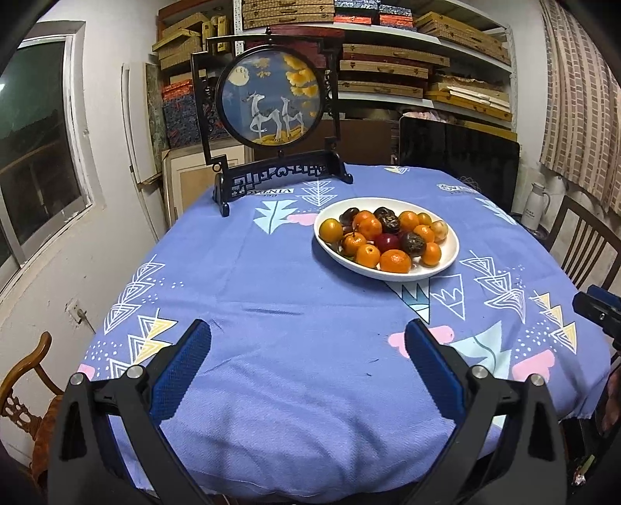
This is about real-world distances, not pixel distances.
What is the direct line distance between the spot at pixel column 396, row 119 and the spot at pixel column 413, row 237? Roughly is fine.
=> about 1.30 m
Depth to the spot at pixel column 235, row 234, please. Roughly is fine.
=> about 0.47 m
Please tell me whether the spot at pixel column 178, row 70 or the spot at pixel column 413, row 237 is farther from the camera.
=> the spot at pixel column 178, row 70
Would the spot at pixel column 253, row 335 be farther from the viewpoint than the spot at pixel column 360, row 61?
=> no
